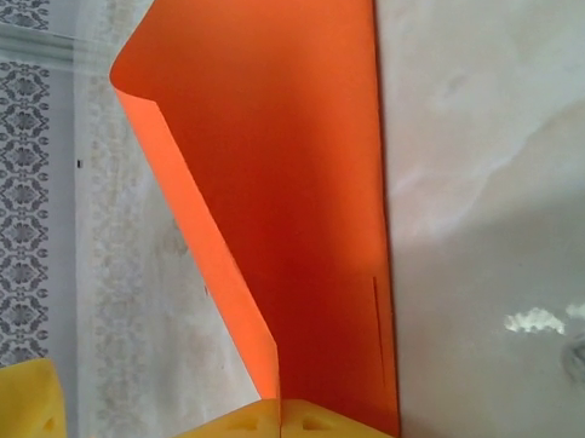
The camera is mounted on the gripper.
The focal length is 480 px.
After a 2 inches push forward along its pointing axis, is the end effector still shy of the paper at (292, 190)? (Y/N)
N
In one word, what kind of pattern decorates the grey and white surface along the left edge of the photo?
Damask
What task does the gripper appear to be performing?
The gripper appears to be folding or opening a sheet of orange paper or card.
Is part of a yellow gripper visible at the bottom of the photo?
Yes, yellow gripper parts are visible along the bottom edge.
